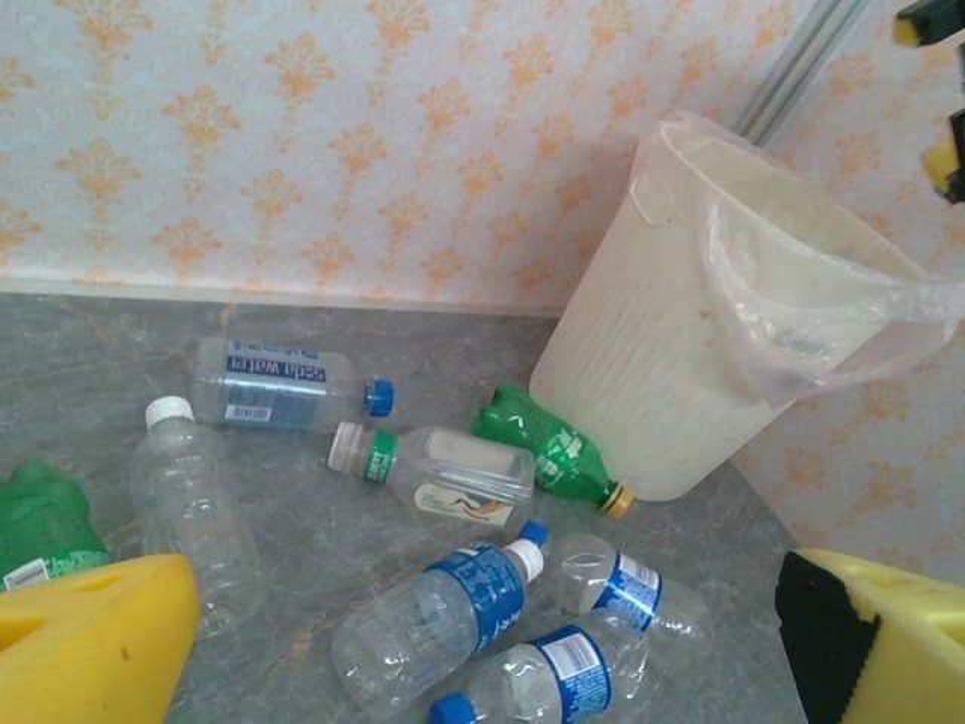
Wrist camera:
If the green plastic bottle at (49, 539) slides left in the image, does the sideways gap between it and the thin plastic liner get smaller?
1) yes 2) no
2)

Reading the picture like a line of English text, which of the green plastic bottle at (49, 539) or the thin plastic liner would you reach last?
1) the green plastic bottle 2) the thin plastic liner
2)

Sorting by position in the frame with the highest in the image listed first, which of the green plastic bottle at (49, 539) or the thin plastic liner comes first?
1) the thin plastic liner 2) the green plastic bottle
1)

